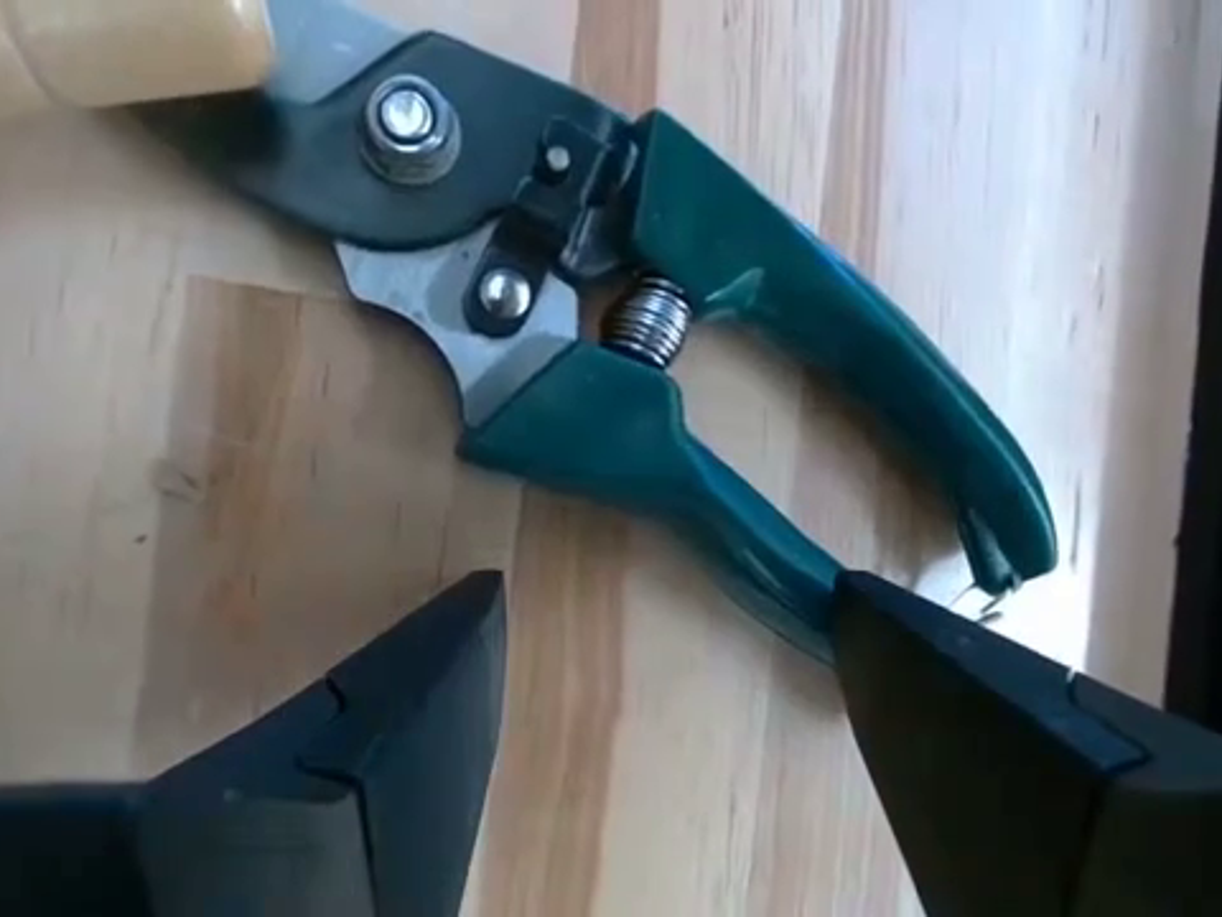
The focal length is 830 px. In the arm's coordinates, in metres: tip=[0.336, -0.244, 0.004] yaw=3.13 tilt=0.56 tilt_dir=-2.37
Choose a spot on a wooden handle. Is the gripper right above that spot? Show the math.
Wooden handle: pixel (57, 42)
Spot straight below the gripper: (652, 589)
Offset right in the picture ≈ -0.071 m
Offset up in the picture ≈ 0.056 m
Picture right, in the arm's axes = (cos(yaw), sin(yaw)) = (cos(3.13), sin(3.13)) = (-1.000, 0.012)
Picture up, in the arm's axes = (-sin(yaw), cos(yaw)) = (-0.012, -1.000)
Move = offset right * picture right + offset up * picture up = -0.071 * (-1.000, 0.012) + 0.056 * (-0.012, -1.000) = (0.070, -0.057) m
Goal = tip + move = (0.336, -0.244) + (0.070, -0.057) = (0.406, -0.301) m
Length of the move = sqrt(0.070^2 + (-0.057)^2) = 0.090 m
Lined up (within 0.02 m)? 0.090 >= 0.02, so no
